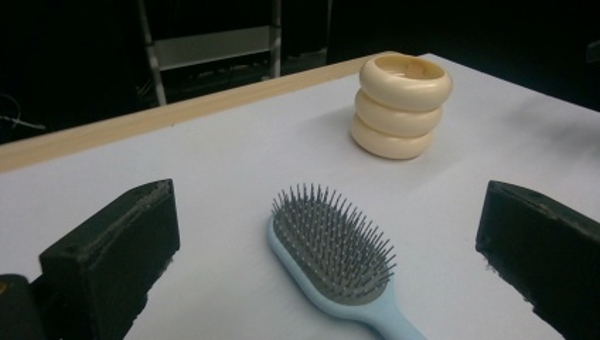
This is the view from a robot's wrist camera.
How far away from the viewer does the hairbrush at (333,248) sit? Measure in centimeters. 23.7 centimeters
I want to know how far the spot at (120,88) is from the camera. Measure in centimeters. 139.7 centimeters
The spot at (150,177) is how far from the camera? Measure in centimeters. 31.9 centimeters
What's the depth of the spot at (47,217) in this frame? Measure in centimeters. 27.1 centimeters
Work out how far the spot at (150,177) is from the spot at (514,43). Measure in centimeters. 80.5 centimeters
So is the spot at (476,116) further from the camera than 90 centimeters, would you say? nope
